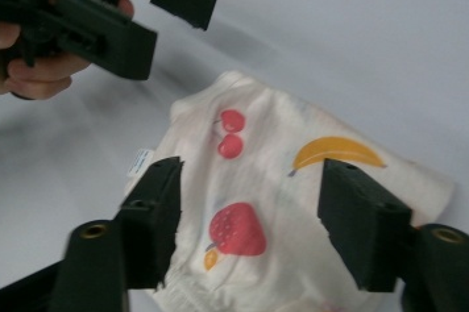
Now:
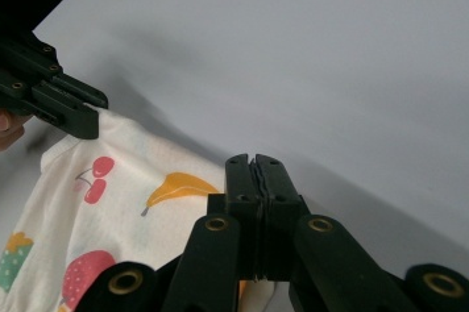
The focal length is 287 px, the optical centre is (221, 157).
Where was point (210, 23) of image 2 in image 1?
out of view
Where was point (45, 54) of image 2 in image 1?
out of view
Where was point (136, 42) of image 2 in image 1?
out of view
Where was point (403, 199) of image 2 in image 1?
out of view
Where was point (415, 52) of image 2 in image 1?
out of view
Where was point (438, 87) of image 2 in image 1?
out of view
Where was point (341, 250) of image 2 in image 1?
on the gripper
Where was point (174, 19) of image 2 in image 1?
out of view
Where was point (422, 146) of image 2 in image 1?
out of view
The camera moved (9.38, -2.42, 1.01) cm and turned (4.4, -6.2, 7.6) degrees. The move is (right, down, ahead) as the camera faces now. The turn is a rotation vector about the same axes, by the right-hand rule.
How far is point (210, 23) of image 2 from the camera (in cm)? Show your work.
Same point in image 1: out of view, so can't triangulate
Depth ≈ 23.3 cm
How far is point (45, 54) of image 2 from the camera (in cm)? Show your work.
Same point in image 1: out of view, so can't triangulate
Depth ≈ 20.3 cm
